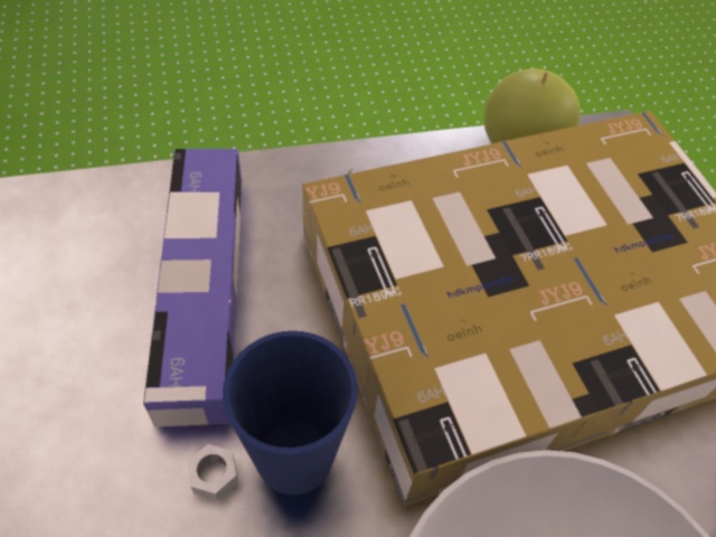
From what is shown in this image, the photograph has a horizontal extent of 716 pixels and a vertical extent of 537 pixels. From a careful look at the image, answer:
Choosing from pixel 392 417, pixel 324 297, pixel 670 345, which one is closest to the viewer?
pixel 392 417

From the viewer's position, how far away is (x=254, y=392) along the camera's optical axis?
1.252 feet

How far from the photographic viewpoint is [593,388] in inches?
15.48

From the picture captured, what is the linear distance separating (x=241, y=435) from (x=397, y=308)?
0.427 ft

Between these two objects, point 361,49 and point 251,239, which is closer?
point 251,239

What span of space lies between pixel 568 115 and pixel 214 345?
0.312 meters

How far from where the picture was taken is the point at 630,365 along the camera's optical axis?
40.3 cm

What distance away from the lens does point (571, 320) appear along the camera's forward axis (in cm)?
41.9

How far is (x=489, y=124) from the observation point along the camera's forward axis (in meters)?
0.544

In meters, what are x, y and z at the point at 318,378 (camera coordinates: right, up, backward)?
(-0.022, -0.061, -0.386)

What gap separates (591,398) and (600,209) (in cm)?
14.4

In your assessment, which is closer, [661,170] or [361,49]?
[661,170]

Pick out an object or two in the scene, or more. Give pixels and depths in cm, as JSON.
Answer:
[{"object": "nut", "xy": [201, 462], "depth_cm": 40.9}, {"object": "cup", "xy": [291, 406], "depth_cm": 41.5}, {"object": "box", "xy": [543, 295], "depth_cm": 42.8}]

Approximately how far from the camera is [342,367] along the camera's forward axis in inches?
14.07

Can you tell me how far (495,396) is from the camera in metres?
0.388

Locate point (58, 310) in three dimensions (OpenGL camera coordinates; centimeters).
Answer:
(-19.9, -2.8, -47.1)

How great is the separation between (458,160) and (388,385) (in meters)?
0.182

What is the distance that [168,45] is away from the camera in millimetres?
1692
